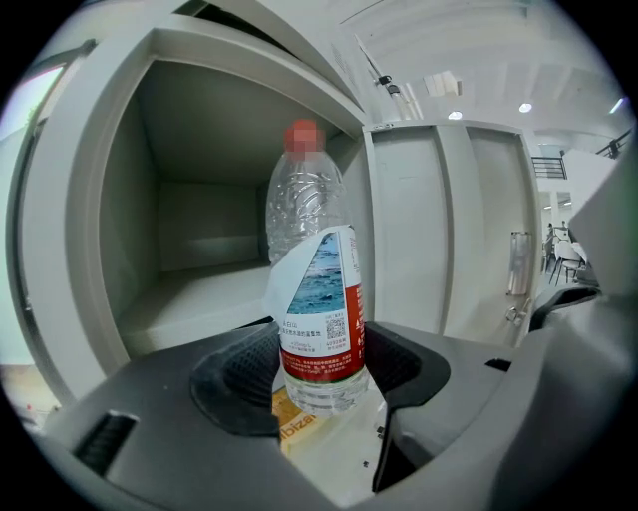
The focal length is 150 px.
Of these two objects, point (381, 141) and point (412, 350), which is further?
point (381, 141)

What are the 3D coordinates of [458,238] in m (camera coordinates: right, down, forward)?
(0.167, -0.019, 0.143)

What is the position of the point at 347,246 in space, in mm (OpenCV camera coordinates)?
(15, -4, 81)

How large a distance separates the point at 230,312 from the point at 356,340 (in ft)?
0.33

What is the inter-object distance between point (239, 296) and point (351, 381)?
126mm

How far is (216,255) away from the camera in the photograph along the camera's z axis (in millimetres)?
375

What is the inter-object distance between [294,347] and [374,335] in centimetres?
4.4

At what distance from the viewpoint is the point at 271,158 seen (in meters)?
0.27

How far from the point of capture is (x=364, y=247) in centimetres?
21.7

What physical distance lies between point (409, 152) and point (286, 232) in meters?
0.21

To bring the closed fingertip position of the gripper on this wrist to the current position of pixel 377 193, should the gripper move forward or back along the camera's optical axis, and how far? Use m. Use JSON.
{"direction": "forward", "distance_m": 0.066}

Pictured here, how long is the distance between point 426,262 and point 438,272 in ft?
0.07

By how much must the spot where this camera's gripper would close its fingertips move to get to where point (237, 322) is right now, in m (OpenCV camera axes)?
(-0.079, 0.007, 0.005)

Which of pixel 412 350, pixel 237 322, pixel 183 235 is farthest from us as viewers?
pixel 183 235

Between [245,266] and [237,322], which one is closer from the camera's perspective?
[237,322]

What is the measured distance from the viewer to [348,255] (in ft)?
0.26

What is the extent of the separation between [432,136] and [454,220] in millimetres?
117

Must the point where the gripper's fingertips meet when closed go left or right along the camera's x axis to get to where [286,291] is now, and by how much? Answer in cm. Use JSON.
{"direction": "left", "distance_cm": 2.6}

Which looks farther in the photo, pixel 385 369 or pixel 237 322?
pixel 237 322

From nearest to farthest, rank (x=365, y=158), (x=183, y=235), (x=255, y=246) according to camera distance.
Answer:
(x=365, y=158) < (x=183, y=235) < (x=255, y=246)

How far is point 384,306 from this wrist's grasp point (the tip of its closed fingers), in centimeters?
13.3

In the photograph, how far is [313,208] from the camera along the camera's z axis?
8.0cm

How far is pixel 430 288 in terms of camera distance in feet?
0.57

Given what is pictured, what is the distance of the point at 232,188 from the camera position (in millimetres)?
392

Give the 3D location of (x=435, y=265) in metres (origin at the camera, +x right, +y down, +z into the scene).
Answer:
(0.150, 0.016, 0.167)

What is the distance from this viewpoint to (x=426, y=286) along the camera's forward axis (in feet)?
0.58

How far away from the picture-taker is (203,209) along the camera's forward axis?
34.1 centimetres
